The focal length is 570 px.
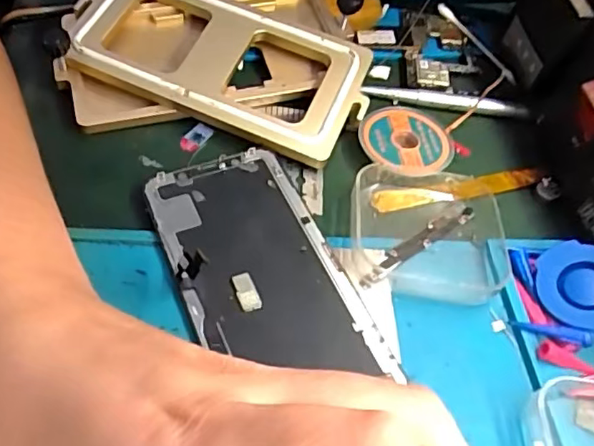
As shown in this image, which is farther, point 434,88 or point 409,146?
point 434,88

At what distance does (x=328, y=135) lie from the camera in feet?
0.92

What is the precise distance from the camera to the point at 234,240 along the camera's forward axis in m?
0.24

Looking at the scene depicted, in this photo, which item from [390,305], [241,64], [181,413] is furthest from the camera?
[241,64]

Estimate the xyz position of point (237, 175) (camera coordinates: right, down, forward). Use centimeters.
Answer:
(-2.9, -2.3, 26.9)

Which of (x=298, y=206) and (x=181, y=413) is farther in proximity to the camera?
(x=298, y=206)

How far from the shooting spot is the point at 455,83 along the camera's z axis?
333 mm

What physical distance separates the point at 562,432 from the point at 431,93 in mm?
175

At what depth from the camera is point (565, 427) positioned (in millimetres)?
229

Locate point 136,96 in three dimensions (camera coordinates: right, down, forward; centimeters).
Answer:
(-8.3, -6.6, 28.4)

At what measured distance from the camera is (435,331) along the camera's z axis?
0.24 m

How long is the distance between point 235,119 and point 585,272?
0.16 metres

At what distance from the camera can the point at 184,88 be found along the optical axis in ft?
0.92

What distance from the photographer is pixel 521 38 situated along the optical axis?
0.31 meters

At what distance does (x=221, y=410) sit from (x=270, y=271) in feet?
0.36

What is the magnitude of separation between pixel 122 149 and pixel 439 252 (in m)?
0.16

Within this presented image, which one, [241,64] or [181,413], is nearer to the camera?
[181,413]

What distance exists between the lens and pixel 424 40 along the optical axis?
0.35 metres

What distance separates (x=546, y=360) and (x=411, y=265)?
0.06 m

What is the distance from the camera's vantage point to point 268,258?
244mm

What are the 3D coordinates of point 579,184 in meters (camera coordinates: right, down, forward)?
(0.124, -0.019, 0.280)

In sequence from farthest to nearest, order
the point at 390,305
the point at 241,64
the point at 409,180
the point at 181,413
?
the point at 241,64 > the point at 409,180 > the point at 390,305 > the point at 181,413

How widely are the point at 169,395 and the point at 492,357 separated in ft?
0.50
